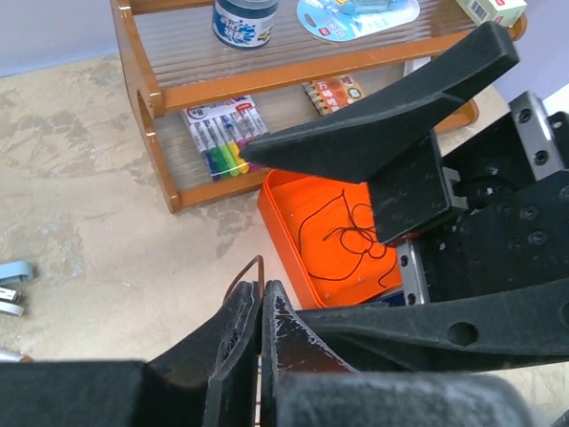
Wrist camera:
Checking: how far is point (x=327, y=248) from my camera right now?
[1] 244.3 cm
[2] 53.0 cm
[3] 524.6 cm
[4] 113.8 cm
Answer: 2
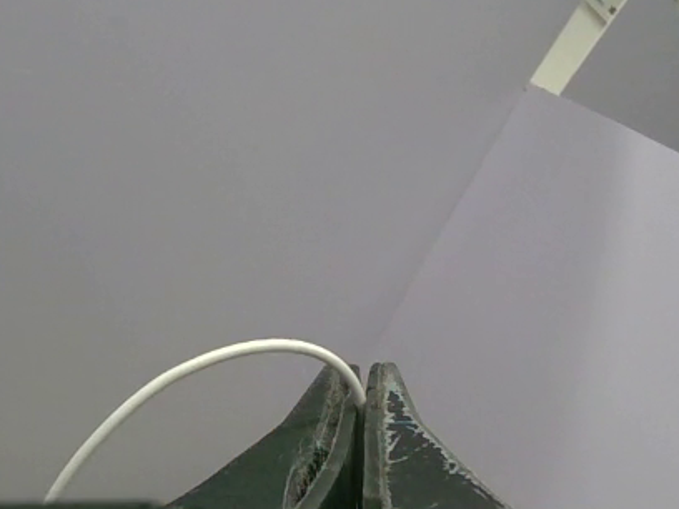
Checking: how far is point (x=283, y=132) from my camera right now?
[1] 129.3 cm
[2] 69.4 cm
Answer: 2
